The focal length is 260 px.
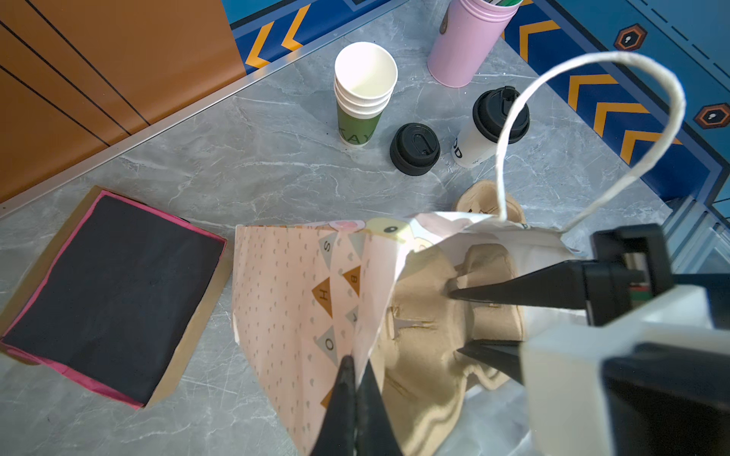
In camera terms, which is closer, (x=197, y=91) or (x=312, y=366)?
(x=312, y=366)

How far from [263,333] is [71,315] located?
33.4cm

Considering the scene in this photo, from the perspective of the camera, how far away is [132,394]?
0.303 metres

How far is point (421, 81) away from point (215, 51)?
1.309 feet

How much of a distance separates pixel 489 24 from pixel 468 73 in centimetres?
10.2

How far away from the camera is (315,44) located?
1.787ft

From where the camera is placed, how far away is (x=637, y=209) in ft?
1.716

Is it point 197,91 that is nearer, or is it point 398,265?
point 398,265

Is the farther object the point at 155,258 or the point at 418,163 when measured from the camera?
the point at 418,163

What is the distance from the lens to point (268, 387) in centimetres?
16.4

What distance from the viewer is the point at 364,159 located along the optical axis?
1.577 feet

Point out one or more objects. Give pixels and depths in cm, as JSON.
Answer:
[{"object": "lidded cup", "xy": [474, 145], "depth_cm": 43.4}, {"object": "pink holder", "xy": [462, 48], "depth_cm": 47.2}, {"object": "paper bag", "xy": [301, 284], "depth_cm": 13.8}]

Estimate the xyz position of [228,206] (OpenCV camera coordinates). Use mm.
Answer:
(-215, -28, 428)

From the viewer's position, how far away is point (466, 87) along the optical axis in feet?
1.824

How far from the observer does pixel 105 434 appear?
332mm

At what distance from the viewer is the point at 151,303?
340mm

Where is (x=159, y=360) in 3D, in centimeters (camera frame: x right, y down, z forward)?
(-25.1, 16.2, 32.4)

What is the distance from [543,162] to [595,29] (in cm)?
28.0
